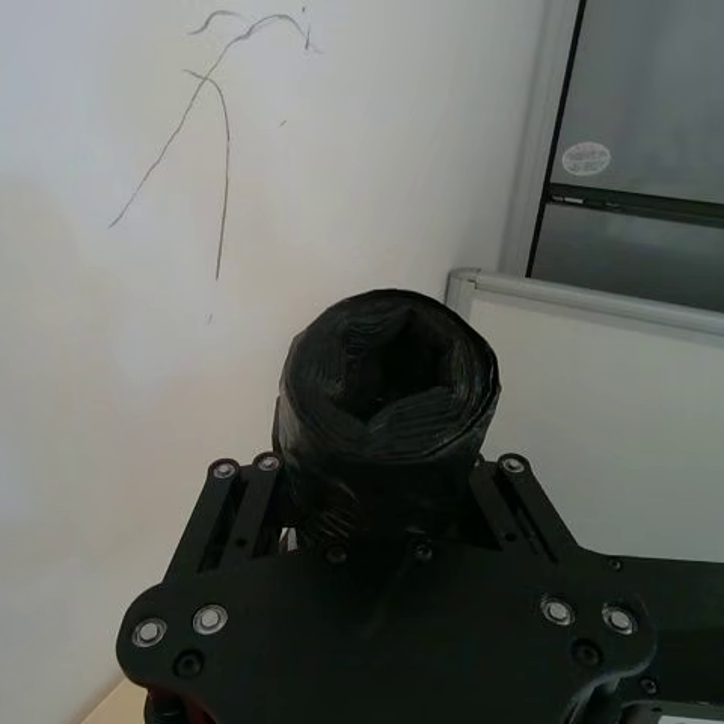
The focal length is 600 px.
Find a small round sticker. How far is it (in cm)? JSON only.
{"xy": [584, 159], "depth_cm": 96.5}
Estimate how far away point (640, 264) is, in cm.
100.0
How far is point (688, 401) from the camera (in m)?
0.710
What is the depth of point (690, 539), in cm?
77.2
